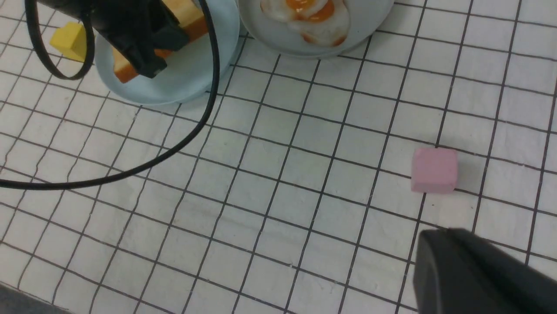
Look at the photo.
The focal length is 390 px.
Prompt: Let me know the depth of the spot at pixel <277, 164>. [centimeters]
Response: 42.2 cm

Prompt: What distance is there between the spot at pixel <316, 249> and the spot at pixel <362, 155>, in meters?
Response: 0.107 m

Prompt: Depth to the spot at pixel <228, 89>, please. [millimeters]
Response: 463 mm

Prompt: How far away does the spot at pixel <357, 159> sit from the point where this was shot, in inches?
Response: 16.0 in

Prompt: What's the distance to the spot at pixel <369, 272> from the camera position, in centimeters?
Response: 37.1 cm

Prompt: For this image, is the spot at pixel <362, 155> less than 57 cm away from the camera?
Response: Yes

